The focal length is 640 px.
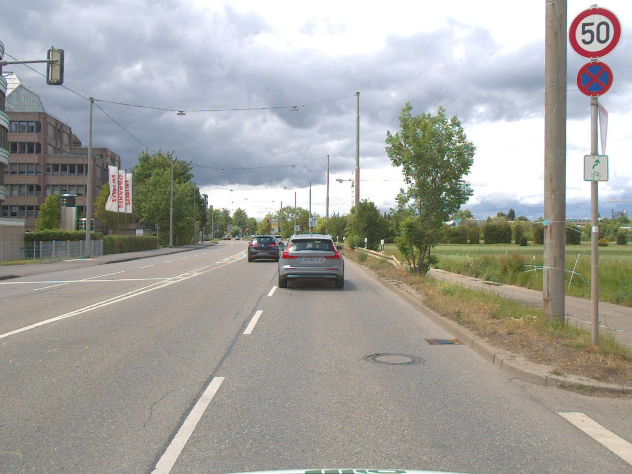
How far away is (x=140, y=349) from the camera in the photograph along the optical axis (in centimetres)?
851

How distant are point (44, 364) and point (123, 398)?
2006mm

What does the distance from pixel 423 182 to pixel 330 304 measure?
581 cm

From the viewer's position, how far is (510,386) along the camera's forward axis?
674 centimetres

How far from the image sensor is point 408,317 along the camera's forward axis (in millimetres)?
12090

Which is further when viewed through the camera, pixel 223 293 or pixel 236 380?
pixel 223 293

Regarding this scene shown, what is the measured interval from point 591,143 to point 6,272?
26.7 m

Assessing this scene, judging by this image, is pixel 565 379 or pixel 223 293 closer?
pixel 565 379

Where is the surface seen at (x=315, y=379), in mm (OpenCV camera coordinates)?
(-1, 1485, 6962)

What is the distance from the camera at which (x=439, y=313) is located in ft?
38.6

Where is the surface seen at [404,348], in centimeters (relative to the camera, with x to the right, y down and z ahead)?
(121, 146, 874)

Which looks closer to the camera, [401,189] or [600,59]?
[600,59]

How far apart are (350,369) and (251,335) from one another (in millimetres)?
2776

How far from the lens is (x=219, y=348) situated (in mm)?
8756

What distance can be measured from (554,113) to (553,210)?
1.31 m

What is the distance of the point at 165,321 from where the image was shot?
11.3m

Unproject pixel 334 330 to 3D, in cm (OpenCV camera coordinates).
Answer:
(30, 146, 1043)

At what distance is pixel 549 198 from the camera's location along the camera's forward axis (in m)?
9.04

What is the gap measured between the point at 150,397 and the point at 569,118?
6.69 metres

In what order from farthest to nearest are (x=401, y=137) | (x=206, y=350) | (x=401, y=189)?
(x=401, y=189), (x=401, y=137), (x=206, y=350)

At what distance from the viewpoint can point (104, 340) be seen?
931 cm

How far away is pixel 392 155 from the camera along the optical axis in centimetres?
1991

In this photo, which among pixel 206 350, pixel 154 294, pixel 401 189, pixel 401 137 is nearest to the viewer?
pixel 206 350
